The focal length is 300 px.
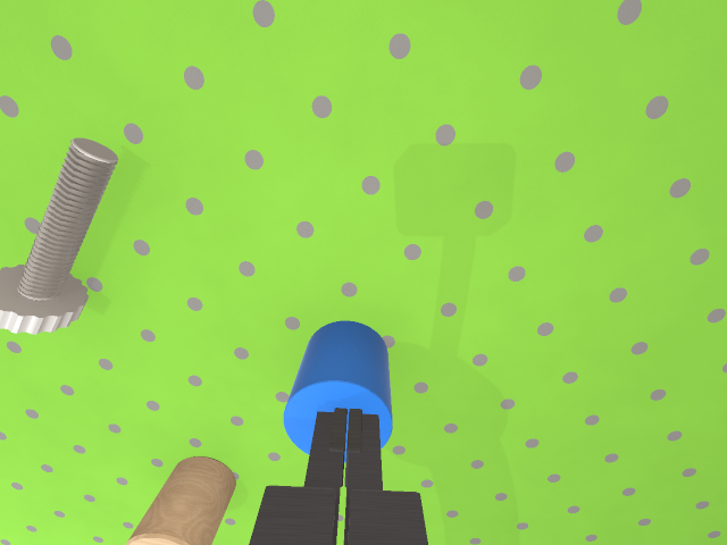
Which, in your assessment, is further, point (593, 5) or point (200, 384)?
point (200, 384)

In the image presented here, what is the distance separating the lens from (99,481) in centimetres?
23.8

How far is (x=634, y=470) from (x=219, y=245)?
0.315 meters

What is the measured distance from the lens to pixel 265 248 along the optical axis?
0.530 feet

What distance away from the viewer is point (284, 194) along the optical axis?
15.1cm

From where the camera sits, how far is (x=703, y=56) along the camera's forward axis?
0.124m

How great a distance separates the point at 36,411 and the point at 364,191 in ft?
0.909

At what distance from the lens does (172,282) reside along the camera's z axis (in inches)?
6.73

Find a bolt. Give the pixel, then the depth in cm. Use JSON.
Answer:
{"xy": [58, 246], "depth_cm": 14.0}

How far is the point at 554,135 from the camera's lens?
13.7cm

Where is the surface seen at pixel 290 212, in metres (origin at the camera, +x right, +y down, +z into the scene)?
(-0.038, -0.031, 0.154)

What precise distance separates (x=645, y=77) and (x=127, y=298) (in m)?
0.281

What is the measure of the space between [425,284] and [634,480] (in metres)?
0.222

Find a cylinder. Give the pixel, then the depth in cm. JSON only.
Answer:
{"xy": [340, 380], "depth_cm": 12.9}

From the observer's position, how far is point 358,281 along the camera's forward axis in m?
0.167

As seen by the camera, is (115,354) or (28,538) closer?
(115,354)

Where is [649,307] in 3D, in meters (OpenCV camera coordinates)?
(0.158, 0.019, 0.166)

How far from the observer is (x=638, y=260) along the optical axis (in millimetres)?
157

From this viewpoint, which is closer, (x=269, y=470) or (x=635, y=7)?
(x=635, y=7)
